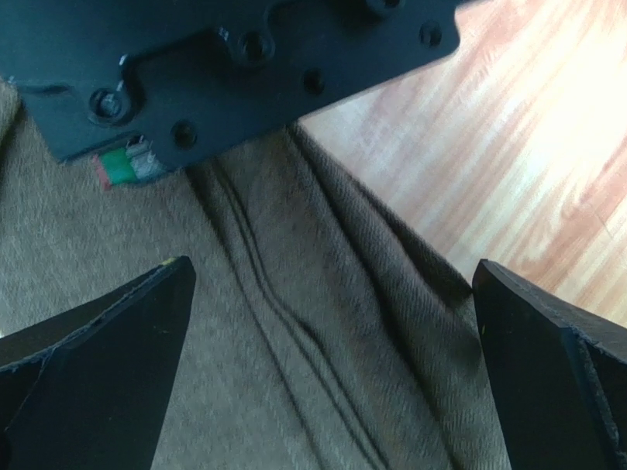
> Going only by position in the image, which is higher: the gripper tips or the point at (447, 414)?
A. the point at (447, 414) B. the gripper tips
B
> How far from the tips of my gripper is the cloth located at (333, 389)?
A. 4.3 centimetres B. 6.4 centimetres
B
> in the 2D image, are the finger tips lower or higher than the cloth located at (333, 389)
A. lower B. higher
B
